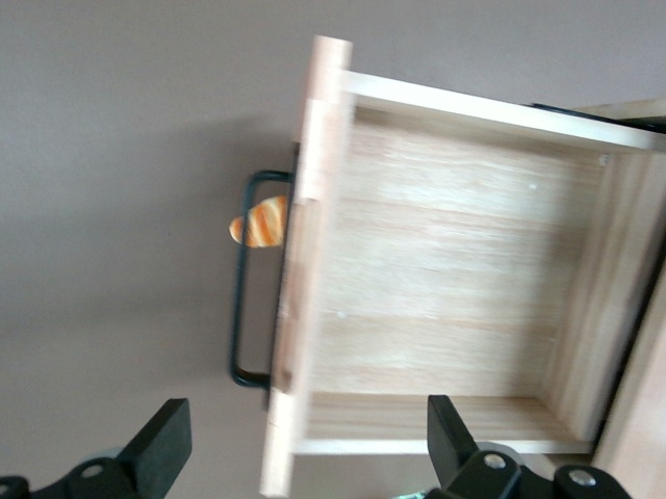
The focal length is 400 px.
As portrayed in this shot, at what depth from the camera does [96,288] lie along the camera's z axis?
21.01 inches

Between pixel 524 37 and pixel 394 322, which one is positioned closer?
pixel 394 322

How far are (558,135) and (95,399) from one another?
0.65 meters

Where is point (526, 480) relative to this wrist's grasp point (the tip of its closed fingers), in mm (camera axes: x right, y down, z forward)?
(59, 3, -65)

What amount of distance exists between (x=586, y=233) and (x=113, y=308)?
0.57 metres

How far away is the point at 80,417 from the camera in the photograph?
577 millimetres

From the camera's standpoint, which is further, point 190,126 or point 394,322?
point 190,126

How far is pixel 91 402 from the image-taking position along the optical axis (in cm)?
57.4

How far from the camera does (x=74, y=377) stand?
56.0cm

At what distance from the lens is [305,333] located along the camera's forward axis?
0.875 feet

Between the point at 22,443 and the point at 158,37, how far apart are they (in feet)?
1.92

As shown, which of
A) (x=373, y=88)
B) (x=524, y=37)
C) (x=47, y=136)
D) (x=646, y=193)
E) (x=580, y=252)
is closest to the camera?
(x=373, y=88)

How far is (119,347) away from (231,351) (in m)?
0.34

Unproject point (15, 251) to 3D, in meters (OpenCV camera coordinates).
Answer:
(-0.406, -0.006, 0.507)

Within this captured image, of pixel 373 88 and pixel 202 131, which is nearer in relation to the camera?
pixel 373 88

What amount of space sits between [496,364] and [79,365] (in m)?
0.54

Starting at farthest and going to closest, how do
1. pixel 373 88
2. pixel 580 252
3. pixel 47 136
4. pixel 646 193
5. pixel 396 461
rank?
1. pixel 396 461
2. pixel 47 136
3. pixel 580 252
4. pixel 646 193
5. pixel 373 88

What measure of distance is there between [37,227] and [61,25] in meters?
0.24

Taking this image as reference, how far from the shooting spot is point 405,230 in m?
0.36

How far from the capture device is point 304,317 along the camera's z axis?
26.4cm

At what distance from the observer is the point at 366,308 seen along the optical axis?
0.38 m

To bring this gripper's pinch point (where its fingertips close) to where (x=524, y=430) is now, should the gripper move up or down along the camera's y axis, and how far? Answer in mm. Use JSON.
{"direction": "down", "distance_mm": 113}

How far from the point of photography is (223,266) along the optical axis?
1.814 feet

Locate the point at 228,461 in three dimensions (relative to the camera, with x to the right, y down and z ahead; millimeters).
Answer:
(-171, 326, 637)

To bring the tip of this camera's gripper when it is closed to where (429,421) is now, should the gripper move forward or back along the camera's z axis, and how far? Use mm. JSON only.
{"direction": "back", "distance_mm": 21}

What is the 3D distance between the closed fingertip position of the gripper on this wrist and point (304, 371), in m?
0.12

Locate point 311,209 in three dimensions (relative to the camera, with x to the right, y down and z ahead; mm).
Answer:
(-15, -28, 246)
